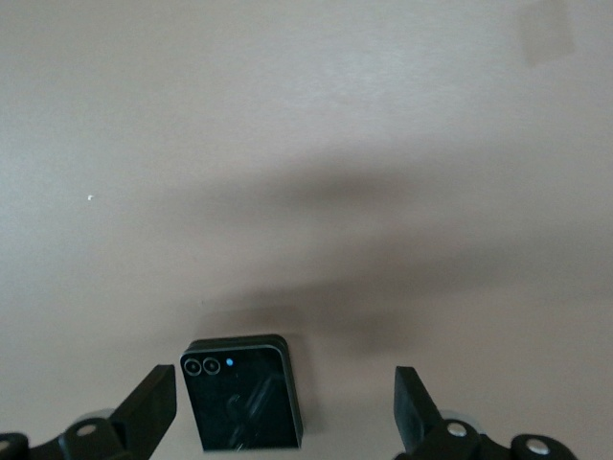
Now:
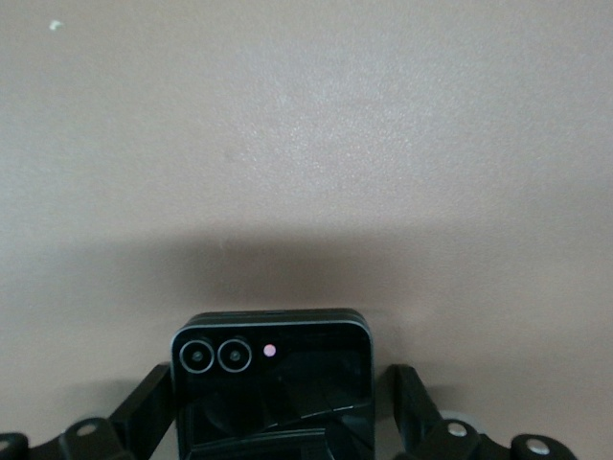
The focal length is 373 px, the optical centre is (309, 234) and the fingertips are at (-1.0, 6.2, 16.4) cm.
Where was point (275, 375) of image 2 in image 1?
[235, 374]
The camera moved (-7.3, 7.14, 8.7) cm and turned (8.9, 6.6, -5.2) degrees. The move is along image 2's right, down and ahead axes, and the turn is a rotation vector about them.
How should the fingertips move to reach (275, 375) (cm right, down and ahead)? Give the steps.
Same point in image 1: (235, 374)
Lens distortion: small
Without the rotation = (235, 374) rotated by (-8.9, -6.6, 5.2) degrees = (165, 441)
Shift in x = 165 − 275 = -110 px
Pixels from centre = 165 − 309 = -144 px
Depth = (focal length × move right − pixels from centre × move ahead) / shift = (373 × (-7.3) − (-144) × 8.7) / (-110) = (-2722.9 − (-1252.8)) / (-110) = -1470.1 / (-110) = 13.4 cm
Right of the camera = (x − centre x) × depth / focal length = (275 − 309) × 13.4 / 373 = -1.2 cm
Down from the camera = (y − centre y) × depth / focal length = (375 − 234) × 13.4 / 373 = 5.1 cm
Offset = (right, down, depth) − fingertips = (-1.2, 5.1, 13.4) − (-1.0, 6.2, 16.4) = (-0.2, -1.1, -3.0) cm
If I closed now, would that point be between the fingertips? maybe
